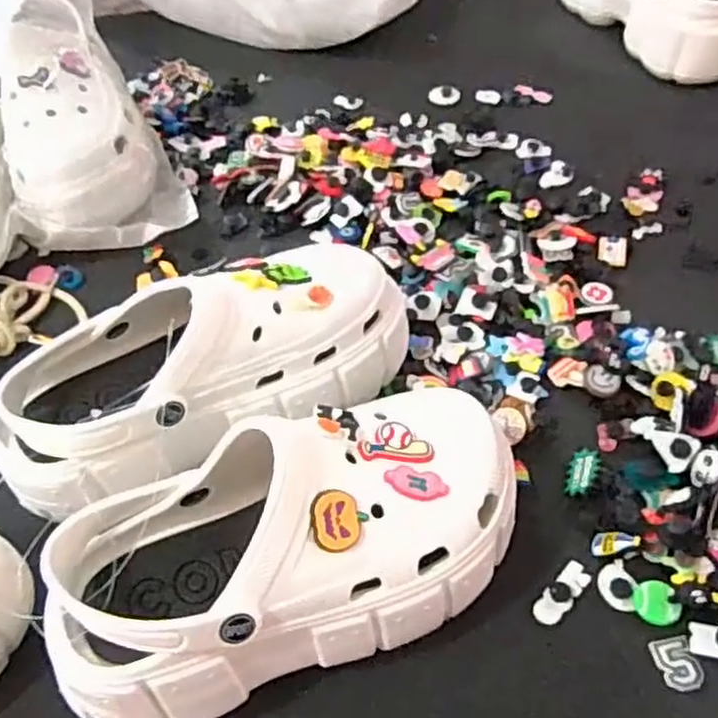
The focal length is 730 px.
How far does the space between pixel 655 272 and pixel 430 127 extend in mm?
256

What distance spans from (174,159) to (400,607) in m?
0.478

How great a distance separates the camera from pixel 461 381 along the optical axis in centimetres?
47.6

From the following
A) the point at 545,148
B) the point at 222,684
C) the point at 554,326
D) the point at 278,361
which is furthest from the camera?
the point at 545,148

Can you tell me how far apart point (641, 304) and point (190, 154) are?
1.346ft

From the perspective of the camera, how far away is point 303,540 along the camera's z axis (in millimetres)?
312

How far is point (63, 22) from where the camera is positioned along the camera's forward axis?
0.610 meters

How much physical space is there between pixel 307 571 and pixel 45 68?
1.494 ft

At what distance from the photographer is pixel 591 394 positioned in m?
0.469

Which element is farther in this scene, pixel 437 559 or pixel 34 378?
pixel 34 378

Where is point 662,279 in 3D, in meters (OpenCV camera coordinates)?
(0.224, -0.056, 0.545)

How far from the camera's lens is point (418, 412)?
370mm

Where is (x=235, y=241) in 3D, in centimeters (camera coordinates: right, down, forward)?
(-9.9, -9.2, 59.3)

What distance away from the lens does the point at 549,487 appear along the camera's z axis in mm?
429

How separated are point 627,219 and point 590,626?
0.347 meters

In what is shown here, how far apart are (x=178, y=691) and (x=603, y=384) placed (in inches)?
12.30

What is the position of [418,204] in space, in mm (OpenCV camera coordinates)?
(49, -123, 604)

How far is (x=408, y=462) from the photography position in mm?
346

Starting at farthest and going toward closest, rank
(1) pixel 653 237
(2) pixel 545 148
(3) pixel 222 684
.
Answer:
(2) pixel 545 148, (1) pixel 653 237, (3) pixel 222 684

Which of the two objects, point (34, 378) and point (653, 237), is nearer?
point (34, 378)

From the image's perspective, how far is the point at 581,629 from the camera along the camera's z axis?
37.0 cm

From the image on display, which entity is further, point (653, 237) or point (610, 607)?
point (653, 237)

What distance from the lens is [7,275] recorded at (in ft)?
1.852
